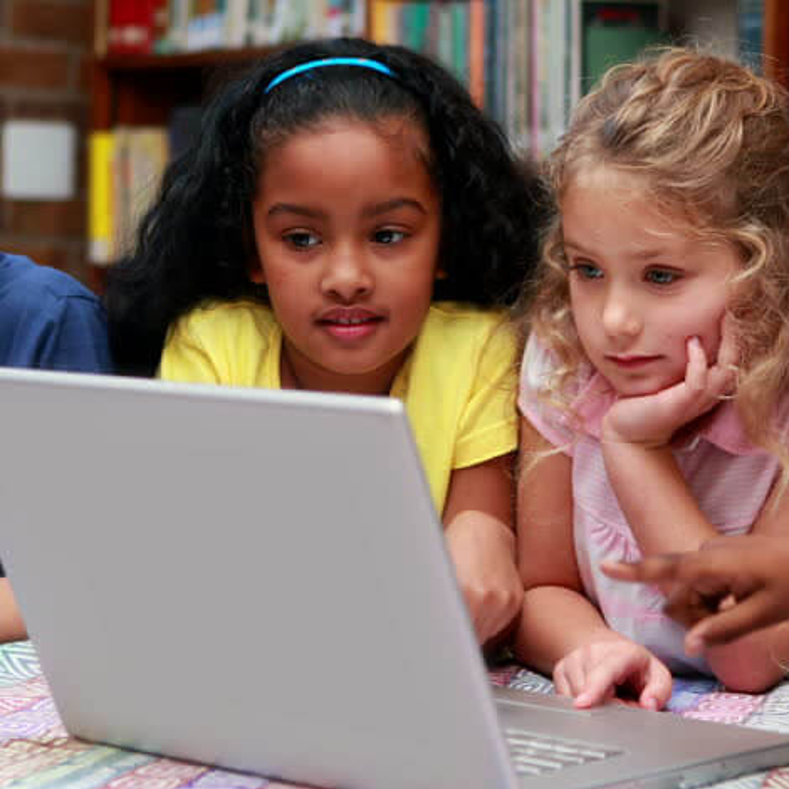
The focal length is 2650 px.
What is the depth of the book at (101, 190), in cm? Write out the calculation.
Endpoints: (101, 130), (101, 265)
Actual span ≈ 16.4 cm
Span in pixels = 265 − 130 = 135 px
Depth = focal length × actual span ÷ span in pixels = 2650 × 16.4 ÷ 135 = 321.9 cm
